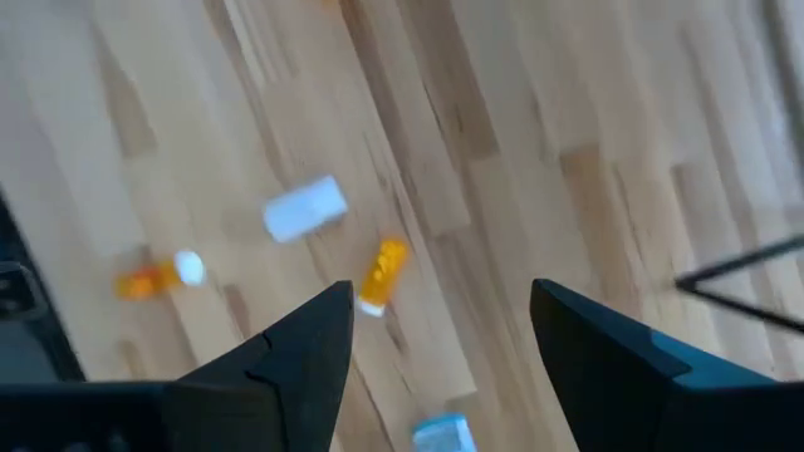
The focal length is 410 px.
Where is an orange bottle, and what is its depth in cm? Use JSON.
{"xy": [392, 256], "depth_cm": 34.3}
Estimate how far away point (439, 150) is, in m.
0.35
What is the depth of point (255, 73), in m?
0.34
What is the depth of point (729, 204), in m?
0.37
